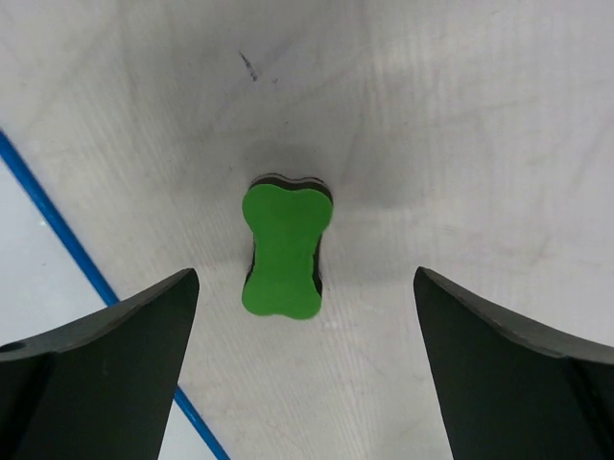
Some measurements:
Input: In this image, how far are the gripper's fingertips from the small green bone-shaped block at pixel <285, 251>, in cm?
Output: 4.2
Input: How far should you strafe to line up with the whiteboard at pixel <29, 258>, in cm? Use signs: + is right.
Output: -16.5
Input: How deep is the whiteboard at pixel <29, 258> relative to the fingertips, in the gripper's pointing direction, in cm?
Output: 4.8
